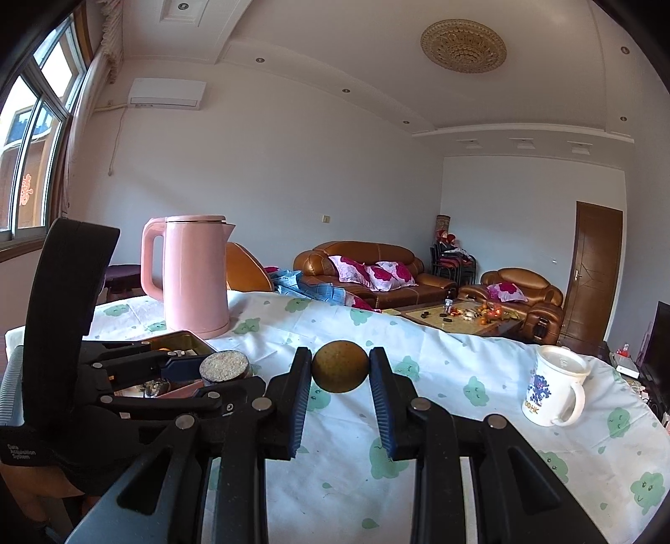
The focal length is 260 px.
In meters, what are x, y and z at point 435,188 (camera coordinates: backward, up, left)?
(-4.285, 1.862, -1.812)

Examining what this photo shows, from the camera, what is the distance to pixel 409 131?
3.544 metres

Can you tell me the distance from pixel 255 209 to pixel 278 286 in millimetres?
1434

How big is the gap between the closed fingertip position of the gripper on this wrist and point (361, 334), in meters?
0.337

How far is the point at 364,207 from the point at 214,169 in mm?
2012

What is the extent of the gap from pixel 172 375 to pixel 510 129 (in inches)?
161.36

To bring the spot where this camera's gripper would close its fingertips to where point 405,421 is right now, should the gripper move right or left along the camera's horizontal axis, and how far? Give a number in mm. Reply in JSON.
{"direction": "right", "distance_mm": 20}

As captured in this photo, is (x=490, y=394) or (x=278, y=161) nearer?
(x=490, y=394)

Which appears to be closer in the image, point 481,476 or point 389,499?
point 481,476

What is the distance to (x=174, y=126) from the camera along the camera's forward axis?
175.5 cm

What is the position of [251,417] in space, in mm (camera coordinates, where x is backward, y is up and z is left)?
(-69, -40, 27)

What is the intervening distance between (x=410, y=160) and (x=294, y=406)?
442.3 cm

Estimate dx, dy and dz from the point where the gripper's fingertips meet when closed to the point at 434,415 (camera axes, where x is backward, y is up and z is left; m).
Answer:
(0.059, -0.004, -0.029)

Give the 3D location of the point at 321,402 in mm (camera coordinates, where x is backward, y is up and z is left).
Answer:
(-305, -145, 21)

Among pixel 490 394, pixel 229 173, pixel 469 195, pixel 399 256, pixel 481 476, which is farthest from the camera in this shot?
pixel 469 195

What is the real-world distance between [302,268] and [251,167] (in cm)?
122.6

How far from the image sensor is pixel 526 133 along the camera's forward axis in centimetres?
234.8

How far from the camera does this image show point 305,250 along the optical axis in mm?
2983

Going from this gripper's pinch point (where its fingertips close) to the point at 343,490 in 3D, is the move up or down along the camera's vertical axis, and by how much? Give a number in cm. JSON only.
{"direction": "down", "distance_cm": 14.2}

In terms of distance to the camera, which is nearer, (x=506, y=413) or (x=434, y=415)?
(x=434, y=415)

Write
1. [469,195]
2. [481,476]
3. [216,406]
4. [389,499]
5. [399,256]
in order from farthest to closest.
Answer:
[469,195], [399,256], [389,499], [216,406], [481,476]

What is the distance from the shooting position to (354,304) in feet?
5.716

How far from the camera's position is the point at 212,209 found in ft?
7.354

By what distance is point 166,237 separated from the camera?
0.399 meters

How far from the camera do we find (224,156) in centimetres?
216.9

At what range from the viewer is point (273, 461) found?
19.8 cm

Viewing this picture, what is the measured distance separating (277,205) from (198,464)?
2.847 meters
